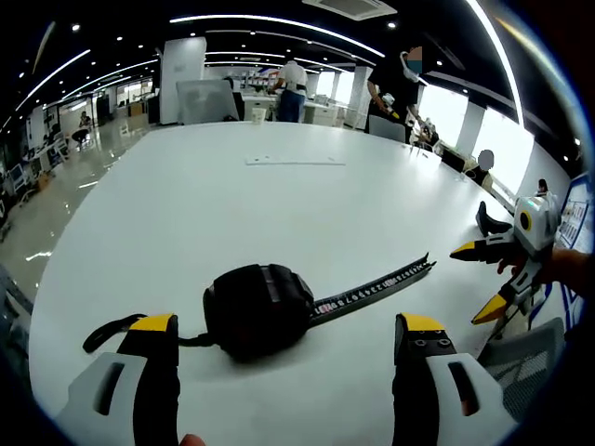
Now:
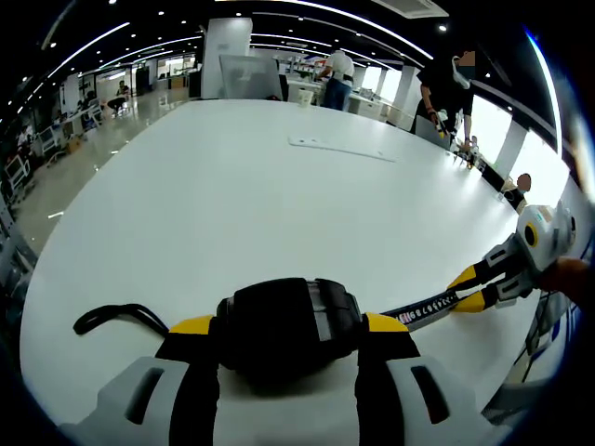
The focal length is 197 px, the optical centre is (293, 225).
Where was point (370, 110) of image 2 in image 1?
[325, 115]
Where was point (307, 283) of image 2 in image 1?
[261, 267]
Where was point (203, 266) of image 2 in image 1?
[186, 277]
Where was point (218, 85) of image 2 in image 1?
[176, 109]
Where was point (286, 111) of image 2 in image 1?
[242, 130]
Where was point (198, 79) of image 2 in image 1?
[156, 104]
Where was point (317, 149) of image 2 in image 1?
[272, 164]
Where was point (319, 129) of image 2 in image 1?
[273, 145]
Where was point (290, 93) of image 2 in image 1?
[246, 110]
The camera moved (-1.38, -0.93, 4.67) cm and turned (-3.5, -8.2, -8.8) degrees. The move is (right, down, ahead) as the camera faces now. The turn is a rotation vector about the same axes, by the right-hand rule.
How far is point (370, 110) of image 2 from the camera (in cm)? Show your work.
Match in image 1: (325, 115)
Lens distortion: too large to triangulate
Depth by eye ≈ 291.8 cm
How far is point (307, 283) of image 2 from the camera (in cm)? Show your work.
Match in image 1: (261, 267)
Lens distortion: small
With the camera's turn undone = (261, 267) rotated by (3.5, 8.2, 8.8) degrees = (285, 251)
Parallax in y = 251 - 283 = -32 px
Pixels from centre = 251 - 225 = 26 px
Depth = (focal length · move down - pixels from centre · move ahead) / parallax = (197 · (-0.93) - 26 · 4.67) / (-32) = (-183.21 - 121.42) / (-32) = -304.63 / (-32) = 9.5 cm
